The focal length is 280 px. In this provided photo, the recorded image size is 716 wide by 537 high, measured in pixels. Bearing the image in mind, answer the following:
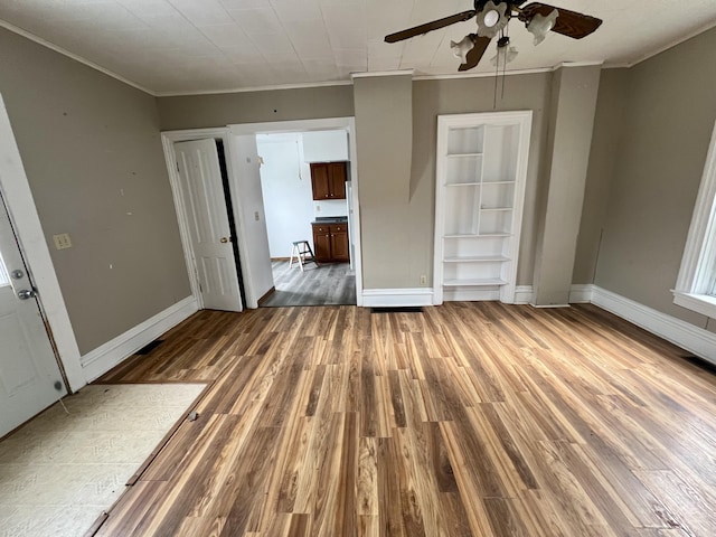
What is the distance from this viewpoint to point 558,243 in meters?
3.27

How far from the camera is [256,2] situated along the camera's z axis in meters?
1.78

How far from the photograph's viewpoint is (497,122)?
3189 millimetres

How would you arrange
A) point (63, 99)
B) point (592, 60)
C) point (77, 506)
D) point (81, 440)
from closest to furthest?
point (77, 506) → point (81, 440) → point (63, 99) → point (592, 60)

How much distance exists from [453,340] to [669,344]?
6.18 ft

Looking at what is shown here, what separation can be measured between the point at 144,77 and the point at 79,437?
124 inches

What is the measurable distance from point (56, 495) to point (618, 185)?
5.18m

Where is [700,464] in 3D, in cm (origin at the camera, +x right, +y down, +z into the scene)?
(179, 103, 149)

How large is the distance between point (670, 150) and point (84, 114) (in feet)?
17.0

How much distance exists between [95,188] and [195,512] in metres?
2.69

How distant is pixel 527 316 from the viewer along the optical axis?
3264mm

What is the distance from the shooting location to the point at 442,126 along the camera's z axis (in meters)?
3.20

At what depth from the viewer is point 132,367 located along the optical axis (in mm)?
2594

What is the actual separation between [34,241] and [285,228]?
475 cm

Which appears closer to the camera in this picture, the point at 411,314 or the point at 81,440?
the point at 81,440

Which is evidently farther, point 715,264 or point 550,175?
point 550,175

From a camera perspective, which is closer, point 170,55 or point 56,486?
point 56,486

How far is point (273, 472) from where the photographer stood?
1540 millimetres

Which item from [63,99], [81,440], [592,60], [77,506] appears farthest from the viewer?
[592,60]

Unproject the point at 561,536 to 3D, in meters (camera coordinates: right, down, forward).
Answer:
(0.85, 1.13, 1.20)

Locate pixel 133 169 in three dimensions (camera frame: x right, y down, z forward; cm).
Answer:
(-231, -102, 294)

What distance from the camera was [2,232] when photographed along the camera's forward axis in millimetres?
1911

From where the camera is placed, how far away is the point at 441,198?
3.37 metres
